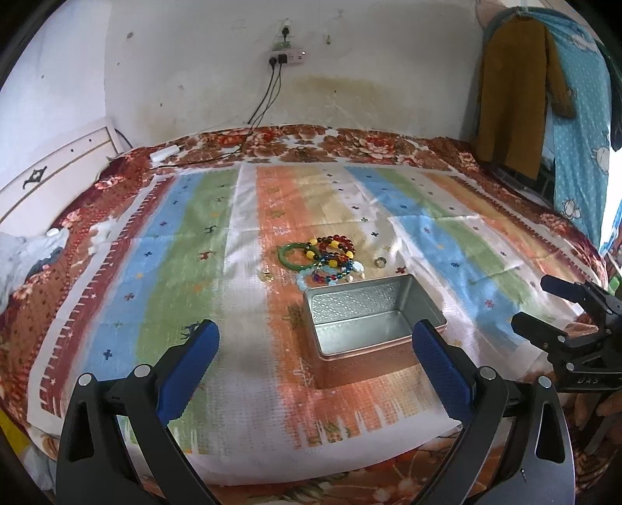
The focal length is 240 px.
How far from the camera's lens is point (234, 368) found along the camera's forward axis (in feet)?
0.781

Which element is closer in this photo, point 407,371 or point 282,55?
point 407,371

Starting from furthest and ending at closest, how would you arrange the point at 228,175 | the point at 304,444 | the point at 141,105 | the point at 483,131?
the point at 483,131
the point at 141,105
the point at 228,175
the point at 304,444

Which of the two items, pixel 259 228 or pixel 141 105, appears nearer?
pixel 259 228

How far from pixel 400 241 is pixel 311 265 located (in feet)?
0.663

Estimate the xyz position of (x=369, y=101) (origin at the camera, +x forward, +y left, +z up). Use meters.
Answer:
(1.021, -0.280, 0.797)

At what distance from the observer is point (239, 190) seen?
2.056ft

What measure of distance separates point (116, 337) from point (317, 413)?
0.289m

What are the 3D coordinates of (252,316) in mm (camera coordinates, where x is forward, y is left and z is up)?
(303, 83, -80)

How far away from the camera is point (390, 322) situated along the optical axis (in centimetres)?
30.6

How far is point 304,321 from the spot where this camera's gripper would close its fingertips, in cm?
18.5

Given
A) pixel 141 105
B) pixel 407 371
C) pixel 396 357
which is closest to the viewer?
pixel 396 357

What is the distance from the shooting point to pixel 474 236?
1.693ft

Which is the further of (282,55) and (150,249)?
(282,55)

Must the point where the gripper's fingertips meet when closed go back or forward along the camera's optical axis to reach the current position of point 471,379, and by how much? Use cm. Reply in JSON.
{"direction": "back", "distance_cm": 7.0}

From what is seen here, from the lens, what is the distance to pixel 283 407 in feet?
0.682

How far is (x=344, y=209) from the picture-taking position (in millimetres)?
560

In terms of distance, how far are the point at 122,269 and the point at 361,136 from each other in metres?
1.089

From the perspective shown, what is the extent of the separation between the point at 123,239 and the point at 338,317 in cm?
49.7

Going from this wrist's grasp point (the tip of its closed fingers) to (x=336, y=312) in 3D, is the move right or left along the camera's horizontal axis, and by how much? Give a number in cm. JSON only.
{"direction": "right", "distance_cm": 2.7}

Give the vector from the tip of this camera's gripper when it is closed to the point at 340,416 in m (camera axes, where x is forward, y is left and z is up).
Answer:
(0.073, -0.026, -0.128)

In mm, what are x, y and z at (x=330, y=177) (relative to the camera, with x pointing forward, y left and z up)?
(731, -48, 252)

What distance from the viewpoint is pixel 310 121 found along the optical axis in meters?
1.048

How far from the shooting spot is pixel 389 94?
39.52 inches

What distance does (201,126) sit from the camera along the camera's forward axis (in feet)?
3.138

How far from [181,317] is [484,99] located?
152.6 cm

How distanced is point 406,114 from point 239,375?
4.513 feet
